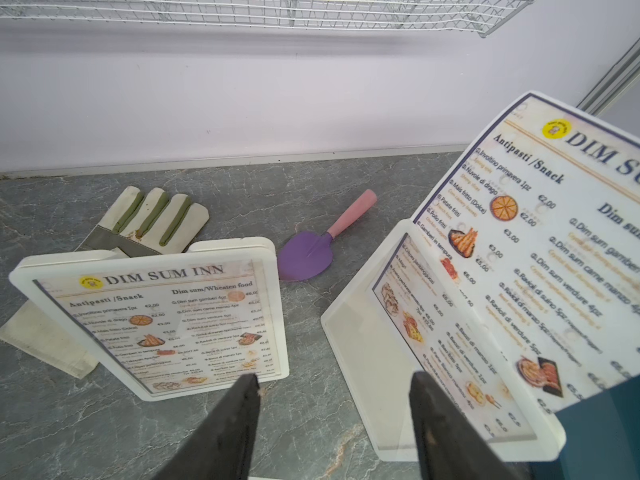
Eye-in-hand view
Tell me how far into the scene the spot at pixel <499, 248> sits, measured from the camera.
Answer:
6.9 in.
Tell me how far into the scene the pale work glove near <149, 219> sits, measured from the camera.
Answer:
17.2 in.
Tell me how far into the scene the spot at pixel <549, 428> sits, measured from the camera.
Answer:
6.3 in.
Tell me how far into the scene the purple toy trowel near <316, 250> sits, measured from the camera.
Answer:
17.1 in.
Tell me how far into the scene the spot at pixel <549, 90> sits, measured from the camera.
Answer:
21.3 in.
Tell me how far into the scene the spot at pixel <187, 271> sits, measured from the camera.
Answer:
7.8 in.
